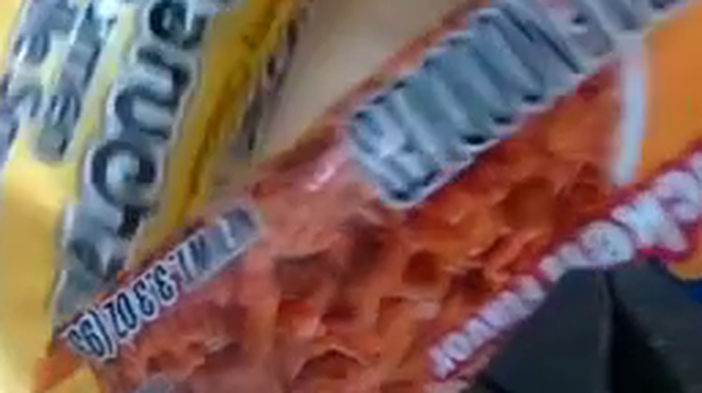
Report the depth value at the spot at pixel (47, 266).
17.5 cm

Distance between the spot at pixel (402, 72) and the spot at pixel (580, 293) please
5.3 cm

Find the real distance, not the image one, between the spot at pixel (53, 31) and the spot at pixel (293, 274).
6.5 cm

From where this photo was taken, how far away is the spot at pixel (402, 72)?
13.5 cm

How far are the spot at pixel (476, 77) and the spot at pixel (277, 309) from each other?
4.8 cm

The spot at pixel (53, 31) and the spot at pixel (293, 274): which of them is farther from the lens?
The spot at pixel (53, 31)

